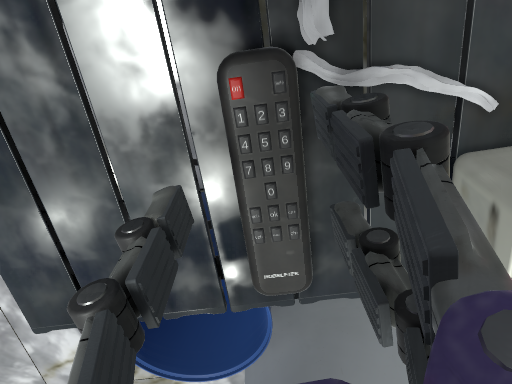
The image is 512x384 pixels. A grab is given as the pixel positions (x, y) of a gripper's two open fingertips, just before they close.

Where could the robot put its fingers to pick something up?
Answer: [[220, 191], [322, 178]]

